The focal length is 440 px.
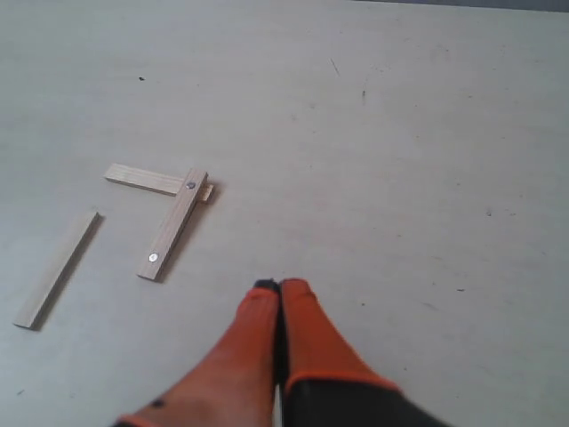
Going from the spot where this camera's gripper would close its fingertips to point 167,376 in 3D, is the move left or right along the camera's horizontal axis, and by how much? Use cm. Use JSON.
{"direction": "left", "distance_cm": 8.3}

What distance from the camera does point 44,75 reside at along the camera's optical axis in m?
0.54

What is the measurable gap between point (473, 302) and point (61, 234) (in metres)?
0.35

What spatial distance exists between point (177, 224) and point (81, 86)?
0.25 m

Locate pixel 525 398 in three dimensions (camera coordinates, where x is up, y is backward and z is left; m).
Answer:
(-0.135, -0.293, -0.160)

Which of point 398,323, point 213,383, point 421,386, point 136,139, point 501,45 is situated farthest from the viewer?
point 501,45

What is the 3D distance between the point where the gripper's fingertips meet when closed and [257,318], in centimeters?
2.8

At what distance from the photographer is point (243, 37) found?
55.3 cm

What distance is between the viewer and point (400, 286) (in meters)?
0.34

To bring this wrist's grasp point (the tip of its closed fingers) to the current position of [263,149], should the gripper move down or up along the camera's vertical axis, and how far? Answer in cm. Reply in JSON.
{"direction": "up", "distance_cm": 7.7}

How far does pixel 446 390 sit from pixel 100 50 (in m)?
0.53

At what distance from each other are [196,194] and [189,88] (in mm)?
161

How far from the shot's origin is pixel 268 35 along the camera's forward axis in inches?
21.77

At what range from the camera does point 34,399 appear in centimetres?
31.7

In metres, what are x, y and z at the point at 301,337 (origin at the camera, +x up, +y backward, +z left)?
(-0.028, -0.087, -0.004)

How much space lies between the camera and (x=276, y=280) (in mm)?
355

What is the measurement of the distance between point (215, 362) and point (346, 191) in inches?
13.15

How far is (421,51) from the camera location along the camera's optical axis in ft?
1.68

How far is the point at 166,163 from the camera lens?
0.44 m

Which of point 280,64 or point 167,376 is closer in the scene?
point 167,376

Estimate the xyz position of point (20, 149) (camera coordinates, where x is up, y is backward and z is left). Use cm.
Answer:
(4.7, -46.6, 27.7)

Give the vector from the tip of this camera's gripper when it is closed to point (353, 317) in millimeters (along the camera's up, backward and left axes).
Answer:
(-61, -213, -54)

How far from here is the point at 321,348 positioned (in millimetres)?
83

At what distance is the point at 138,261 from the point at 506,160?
0.34 m

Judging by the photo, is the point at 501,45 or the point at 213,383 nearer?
the point at 213,383

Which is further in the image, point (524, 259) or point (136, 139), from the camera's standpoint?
point (136, 139)

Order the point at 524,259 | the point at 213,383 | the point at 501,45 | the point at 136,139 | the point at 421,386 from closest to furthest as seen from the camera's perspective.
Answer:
the point at 213,383, the point at 421,386, the point at 524,259, the point at 136,139, the point at 501,45
